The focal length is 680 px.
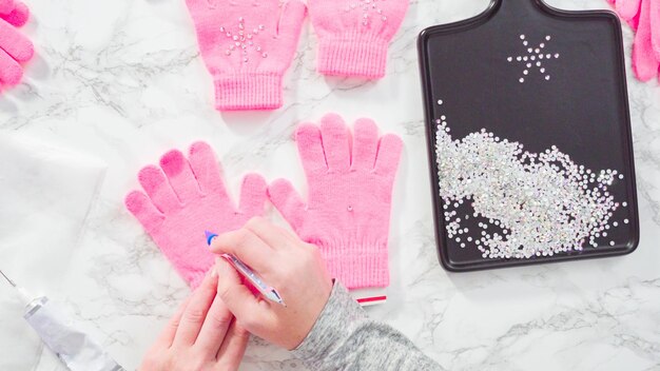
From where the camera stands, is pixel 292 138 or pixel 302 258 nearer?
pixel 302 258

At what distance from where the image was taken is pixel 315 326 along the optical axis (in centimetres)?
82

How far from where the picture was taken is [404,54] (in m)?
1.01

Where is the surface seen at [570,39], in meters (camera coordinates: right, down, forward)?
(0.36, -0.22, 1.02)

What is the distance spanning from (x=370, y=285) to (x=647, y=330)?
0.46m

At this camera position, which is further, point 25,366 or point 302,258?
point 25,366

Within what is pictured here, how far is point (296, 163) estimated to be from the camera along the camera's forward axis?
100 cm

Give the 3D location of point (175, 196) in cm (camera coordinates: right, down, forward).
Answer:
(-22, 2, 97)

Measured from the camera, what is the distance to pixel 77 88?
98 centimetres

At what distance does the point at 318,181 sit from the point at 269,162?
0.26 feet

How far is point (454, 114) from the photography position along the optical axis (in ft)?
3.30

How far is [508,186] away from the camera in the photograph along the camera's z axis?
1.01 metres

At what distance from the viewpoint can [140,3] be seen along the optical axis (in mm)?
978

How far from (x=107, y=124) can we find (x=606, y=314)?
81 cm

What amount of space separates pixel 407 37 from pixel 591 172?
0.35m

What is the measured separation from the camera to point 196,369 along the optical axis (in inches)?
33.8

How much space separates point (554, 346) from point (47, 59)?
87 centimetres

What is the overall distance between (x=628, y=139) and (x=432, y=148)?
306mm

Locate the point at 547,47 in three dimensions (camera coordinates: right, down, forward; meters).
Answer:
(0.33, -0.21, 1.02)

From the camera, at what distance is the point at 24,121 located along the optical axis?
0.97 metres
